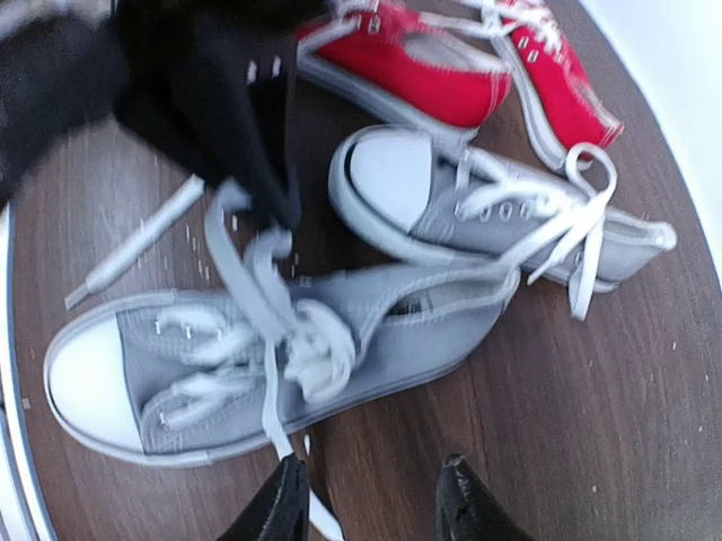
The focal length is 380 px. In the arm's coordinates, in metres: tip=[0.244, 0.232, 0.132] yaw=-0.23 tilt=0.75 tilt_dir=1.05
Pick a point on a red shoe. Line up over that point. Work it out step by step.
Red shoe: at (414, 76)
Spot straight below the gripper: (318, 424)
Error right in the picture: about 0.055 m
Error up in the picture: about 0.225 m
Picture right, in the arm's axes = (cos(yaw), sin(yaw)) = (cos(-0.23), sin(-0.23)) = (0.974, -0.228)
Picture up, in the arm's axes = (-sin(yaw), cos(yaw)) = (0.228, 0.974)
Move = error right * picture right + error up * picture up = 0.055 * (0.974, -0.228) + 0.225 * (0.228, 0.974) = (0.105, 0.207) m
Goal = tip + move = (0.244, 0.232) + (0.105, 0.207) = (0.349, 0.439) m
Length of the move = sqrt(0.105^2 + 0.207^2) = 0.232 m
Lined up already (within 0.02 m)? 0.232 >= 0.02, so no
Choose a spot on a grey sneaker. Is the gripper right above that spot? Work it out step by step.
Grey sneaker: at (430, 203)
Spot straight below the gripper: (318, 424)
Error right in the picture: about 0.057 m
Error up in the picture: about 0.122 m
Picture right, in the arm's axes = (cos(yaw), sin(yaw)) = (cos(-0.23), sin(-0.23)) = (0.974, -0.228)
Picture up, in the arm's axes = (-sin(yaw), cos(yaw)) = (0.228, 0.974)
Move = error right * picture right + error up * picture up = 0.057 * (0.974, -0.228) + 0.122 * (0.228, 0.974) = (0.083, 0.106) m
Goal = tip + move = (0.244, 0.232) + (0.083, 0.106) = (0.327, 0.338) m
Length of the move = sqrt(0.083^2 + 0.106^2) = 0.135 m
Lined up (within 0.02 m)? 0.135 >= 0.02, so no
